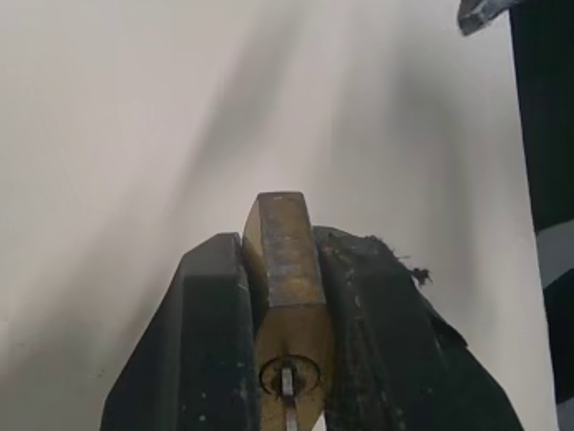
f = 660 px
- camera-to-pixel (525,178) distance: 13 inches
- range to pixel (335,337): 3 inches
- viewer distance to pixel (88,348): 5 inches
